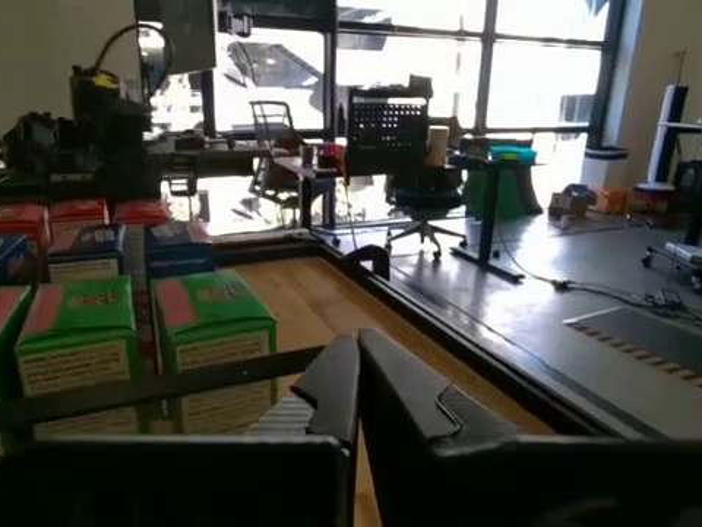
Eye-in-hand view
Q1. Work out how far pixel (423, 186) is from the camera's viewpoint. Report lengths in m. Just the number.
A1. 3.88

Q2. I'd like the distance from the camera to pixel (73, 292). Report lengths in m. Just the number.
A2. 0.21

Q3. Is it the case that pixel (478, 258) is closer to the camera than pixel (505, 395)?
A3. nope

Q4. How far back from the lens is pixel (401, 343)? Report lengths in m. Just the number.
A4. 0.54

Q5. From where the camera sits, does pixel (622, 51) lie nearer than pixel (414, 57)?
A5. nope

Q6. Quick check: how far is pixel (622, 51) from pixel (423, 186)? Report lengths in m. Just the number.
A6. 2.79

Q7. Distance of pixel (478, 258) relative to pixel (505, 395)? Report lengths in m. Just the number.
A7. 3.32

